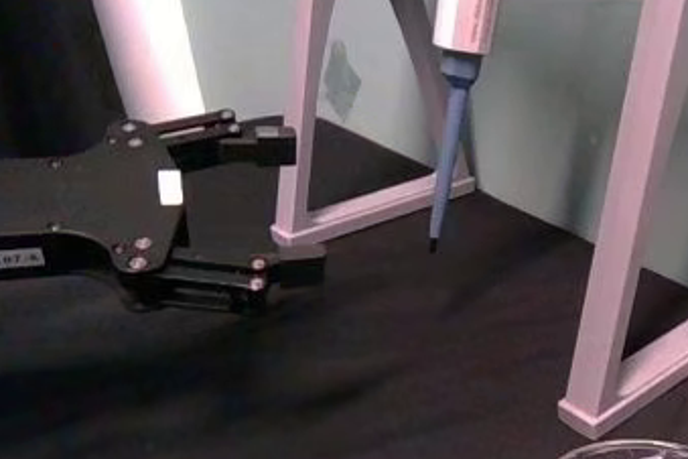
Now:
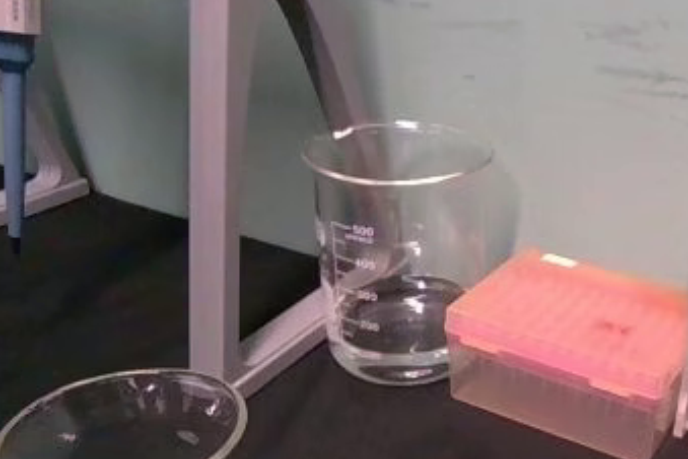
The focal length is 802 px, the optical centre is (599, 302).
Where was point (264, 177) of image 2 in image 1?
hidden
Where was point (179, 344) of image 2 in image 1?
[550, 357]
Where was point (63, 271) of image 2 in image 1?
[453, 265]
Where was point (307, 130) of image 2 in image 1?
out of view
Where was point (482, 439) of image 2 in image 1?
out of view
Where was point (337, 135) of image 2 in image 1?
out of view
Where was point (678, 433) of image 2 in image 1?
out of view
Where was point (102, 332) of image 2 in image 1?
[485, 332]
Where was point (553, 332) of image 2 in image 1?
out of view
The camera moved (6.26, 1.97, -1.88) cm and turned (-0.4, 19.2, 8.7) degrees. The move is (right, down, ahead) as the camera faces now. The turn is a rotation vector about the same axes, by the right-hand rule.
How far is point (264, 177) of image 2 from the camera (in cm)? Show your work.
Match in image 1: hidden, so can't triangulate
Estimated depth ≈ 52.5 cm
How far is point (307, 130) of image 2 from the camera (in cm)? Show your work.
Match in image 1: out of view, so can't triangulate
Estimated depth ≈ 49.5 cm
